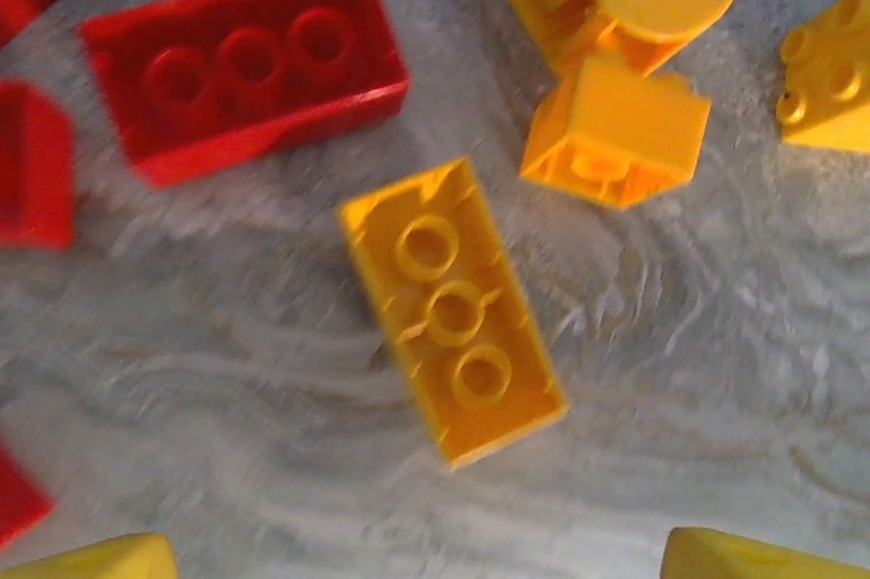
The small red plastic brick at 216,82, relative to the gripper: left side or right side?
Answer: Left, that's it.
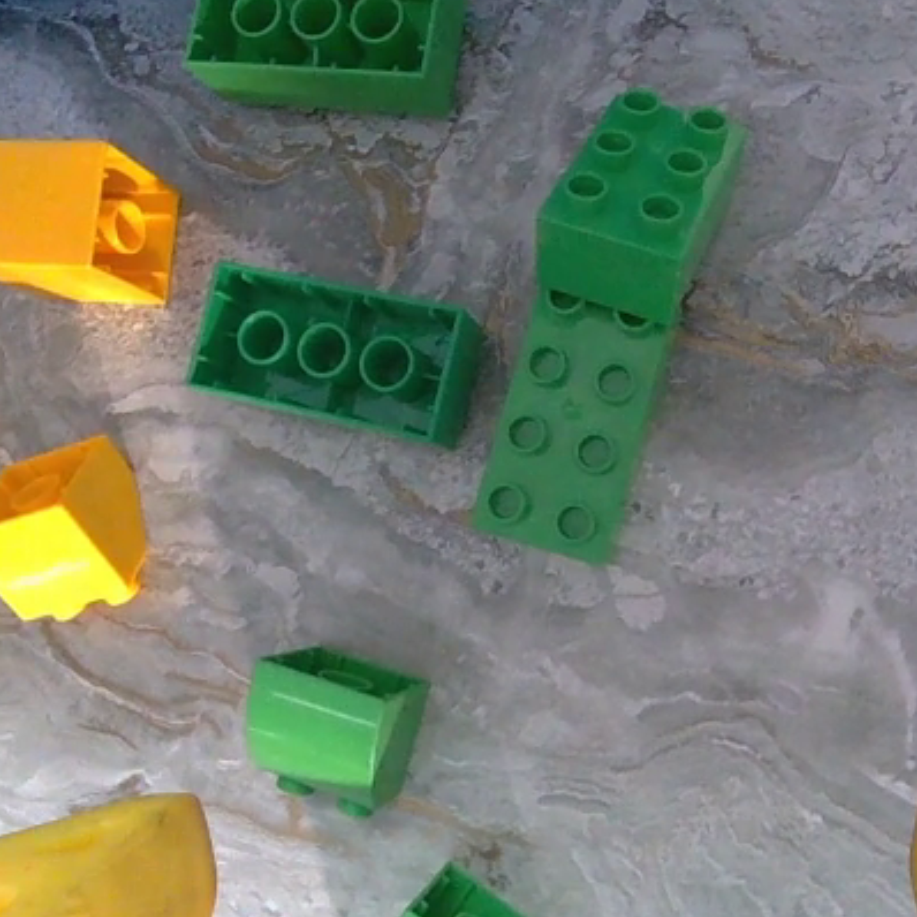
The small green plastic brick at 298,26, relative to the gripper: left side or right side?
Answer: Left, that's it.
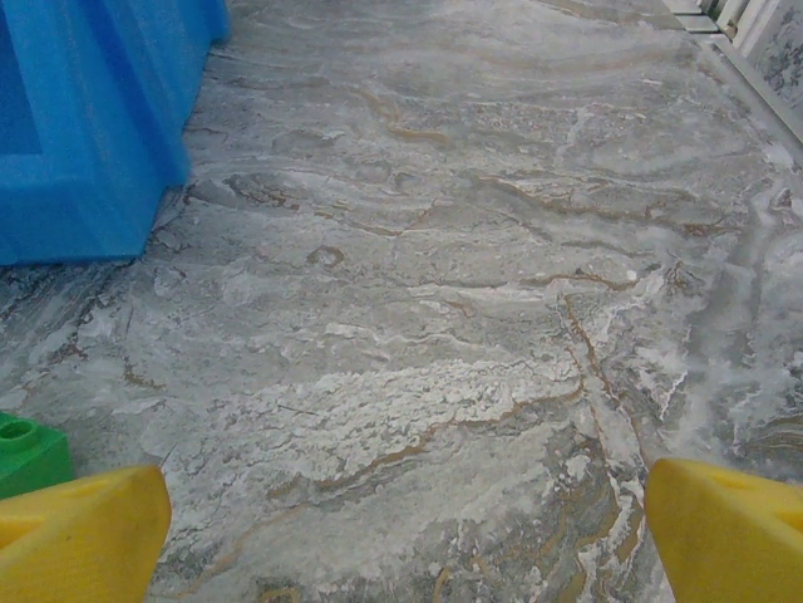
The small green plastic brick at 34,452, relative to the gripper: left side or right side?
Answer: Left, that's it.
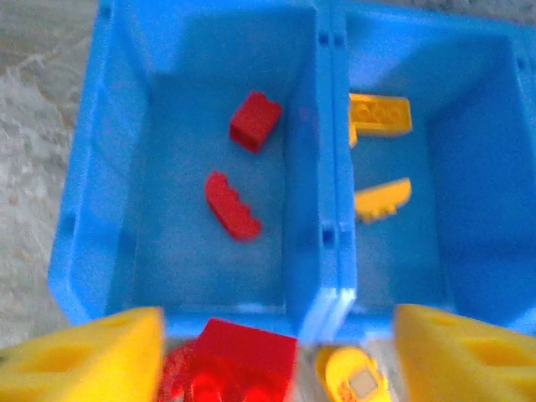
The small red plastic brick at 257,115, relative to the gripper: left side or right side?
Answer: Left, that's it.
